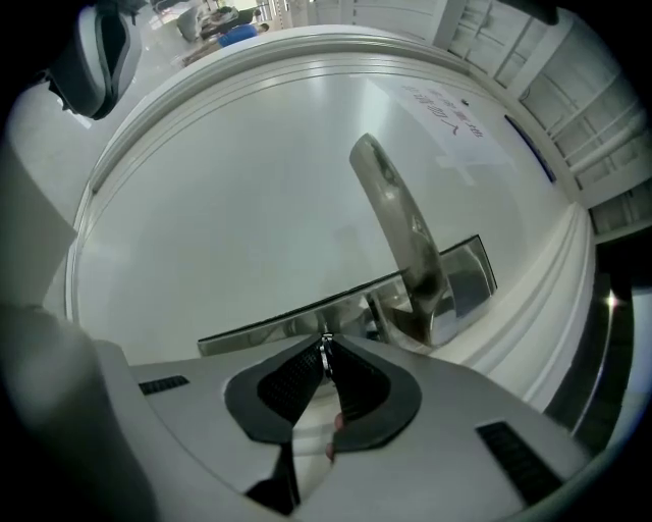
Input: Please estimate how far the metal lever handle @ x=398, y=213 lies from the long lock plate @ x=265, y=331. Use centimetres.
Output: The long lock plate @ x=265, y=331 lies at a distance from the metal lever handle @ x=398, y=213 of about 13.3 centimeters.
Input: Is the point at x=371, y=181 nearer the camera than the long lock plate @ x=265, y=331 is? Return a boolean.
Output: True
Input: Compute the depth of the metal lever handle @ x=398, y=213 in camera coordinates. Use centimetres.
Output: The estimated depth of the metal lever handle @ x=398, y=213 from the camera is 7.4 centimeters.
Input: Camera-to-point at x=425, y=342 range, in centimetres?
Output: The range from the camera to the point at x=425, y=342 is 7.1 centimeters.
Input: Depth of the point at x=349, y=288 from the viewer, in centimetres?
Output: The camera is separated from the point at x=349, y=288 by 13.1 centimeters.
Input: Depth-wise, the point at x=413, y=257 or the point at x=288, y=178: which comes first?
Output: For the point at x=413, y=257 versus the point at x=288, y=178, closer to the camera is the point at x=413, y=257.
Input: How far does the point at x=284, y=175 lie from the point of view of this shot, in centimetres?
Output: The camera is separated from the point at x=284, y=175 by 15.6 centimeters.
